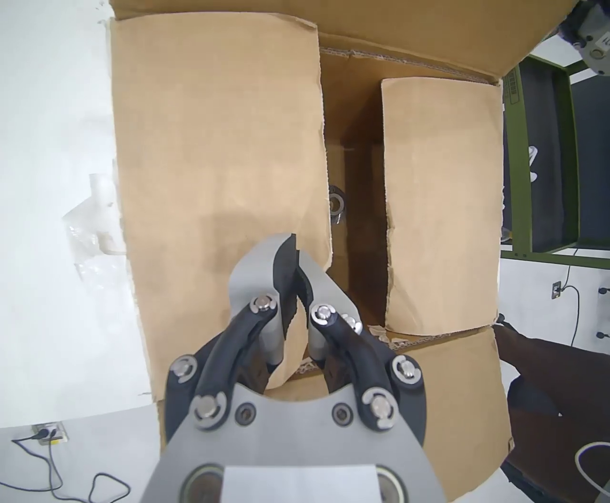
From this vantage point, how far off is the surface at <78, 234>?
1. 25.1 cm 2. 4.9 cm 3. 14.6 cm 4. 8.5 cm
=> 1. 25.1 cm
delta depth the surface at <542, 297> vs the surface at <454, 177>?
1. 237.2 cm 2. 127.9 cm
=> 2. 127.9 cm
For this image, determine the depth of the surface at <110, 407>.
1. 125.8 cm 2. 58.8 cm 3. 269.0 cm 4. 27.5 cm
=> 4. 27.5 cm
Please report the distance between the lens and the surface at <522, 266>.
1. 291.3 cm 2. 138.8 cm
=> 2. 138.8 cm
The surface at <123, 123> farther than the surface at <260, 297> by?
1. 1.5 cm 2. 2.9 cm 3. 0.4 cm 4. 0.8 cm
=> 2. 2.9 cm
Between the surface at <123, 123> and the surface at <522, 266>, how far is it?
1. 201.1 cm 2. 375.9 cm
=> 1. 201.1 cm
